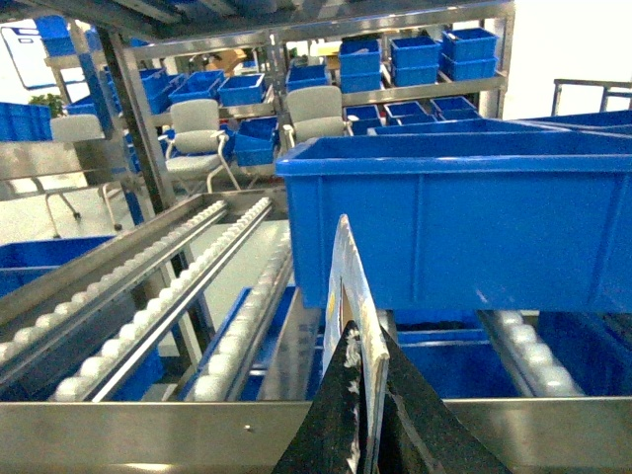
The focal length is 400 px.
[request] Is the spot at x=420, y=377 more distant from the camera than 10 centimeters?
[reply] Nope.
[request] Camera distance of the spot at x=577, y=216?
[reply] Around 39.7 centimeters.
[request] Which one's further back, the spot at x=494, y=214 or the spot at x=85, y=313?
[reply] The spot at x=85, y=313.
[request] I need to know which is nearer the camera, the spot at x=506, y=189 or the spot at x=189, y=209.
[reply] The spot at x=506, y=189.
[request] What's the camera's distance to the spot at x=155, y=145?
[reply] Around 102.9 centimeters.
[request] How far apart are the spot at x=189, y=209 and the spot at x=155, y=145 in real space, point to point?
[reply] Around 20.0 centimeters.
[request] If I drew a straight line from the spot at x=577, y=216 to the spot at x=85, y=313, how long would it be?
[reply] Around 69.4 centimeters.
[request] So how far is the spot at x=420, y=377 from the spot at x=506, y=189?
[reply] Around 36.6 centimeters.
